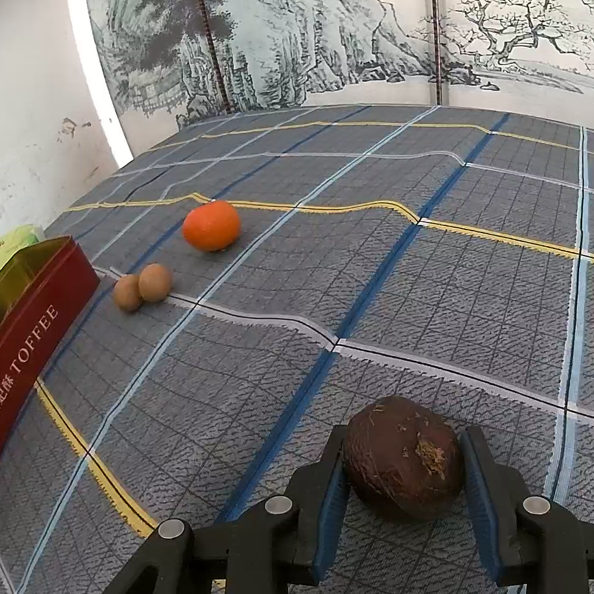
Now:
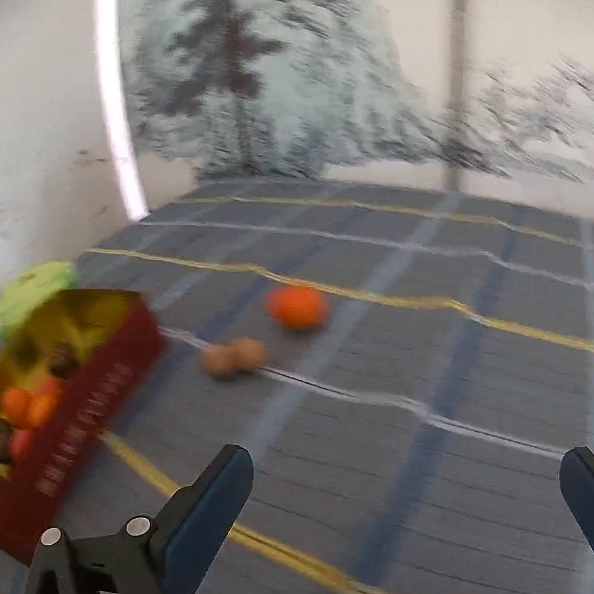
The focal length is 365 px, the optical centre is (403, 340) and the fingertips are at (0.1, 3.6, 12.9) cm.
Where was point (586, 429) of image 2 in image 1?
[543, 358]
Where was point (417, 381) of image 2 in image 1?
[317, 294]
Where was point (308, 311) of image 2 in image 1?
[219, 228]
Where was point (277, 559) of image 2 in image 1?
[124, 508]
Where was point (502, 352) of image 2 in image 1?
[439, 257]
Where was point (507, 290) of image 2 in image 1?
[466, 190]
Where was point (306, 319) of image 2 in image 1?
[216, 236]
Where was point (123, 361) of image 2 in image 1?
[53, 306]
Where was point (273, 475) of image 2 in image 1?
[141, 411]
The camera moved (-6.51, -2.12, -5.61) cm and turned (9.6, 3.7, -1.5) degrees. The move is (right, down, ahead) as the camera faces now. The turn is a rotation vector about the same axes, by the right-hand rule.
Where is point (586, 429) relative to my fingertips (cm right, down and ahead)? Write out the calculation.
Match in image 1: (543, 358)
Lens distortion: too large to triangulate
Estimated depth ≈ 20.5 cm
Right of the camera ≈ 11.5 cm
Down from the camera ≈ 5.6 cm
From the fingertips = (right, down, depth) − fingertips = (11.5, 5.6, 20.5) − (0.1, 3.6, 12.9) = (11.4, 2.0, 7.6) cm
Is that point where the fingertips would close? no
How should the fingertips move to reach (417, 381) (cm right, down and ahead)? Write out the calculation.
Match in image 1: (317, 294)
Lens distortion: small
With the camera's turn undone = (317, 294) rotated by (-9.6, -3.7, 1.5) degrees = (293, 353)
Parallax in x = 293 − 417 = -124 px
Pixels from centre = 293 − 403 = -110 px
Depth = (focal length × move right − pixels from centre × move ahead) ÷ parallax = (365 × (-6.51) − (-110) × (-5.61)) ÷ (-124) = (-2376.15 − 617.1) ÷ (-124) = -2993.25 ÷ (-124) = 24.1 cm
Right of the camera = (x − centre x) × depth ÷ focal length = (417 − 403) × 24.1 ÷ 365 = 0.9 cm
Down from the camera = (y − centre y) × depth ÷ focal length = (381 − 340) × 24.1 ÷ 365 = 2.7 cm
From the fingertips = (right, down, depth) − fingertips = (0.9, 2.7, 24.1) − (0.1, 3.6, 12.9) = (0.8, -0.9, 11.2) cm
Is that point where the fingertips would close? no
